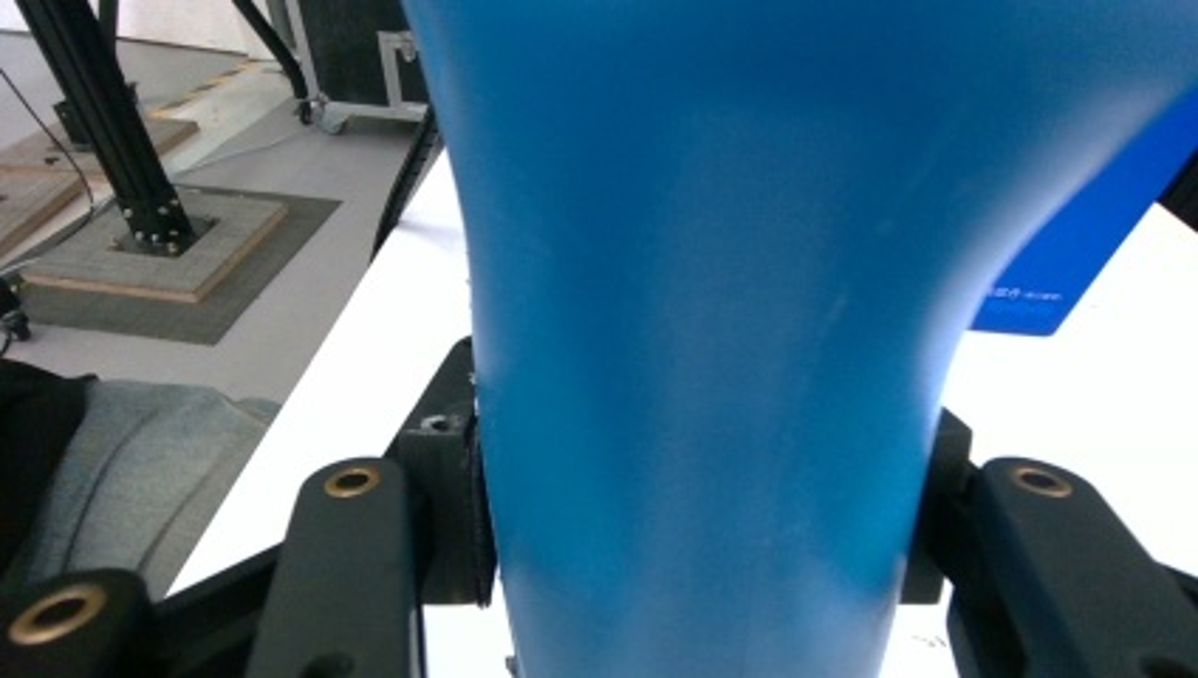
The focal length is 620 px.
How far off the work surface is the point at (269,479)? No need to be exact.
Approximately 0.00 meters
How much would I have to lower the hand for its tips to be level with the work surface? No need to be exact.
Approximately 0.13 meters
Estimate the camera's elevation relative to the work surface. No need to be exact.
Approximately 0.21 meters
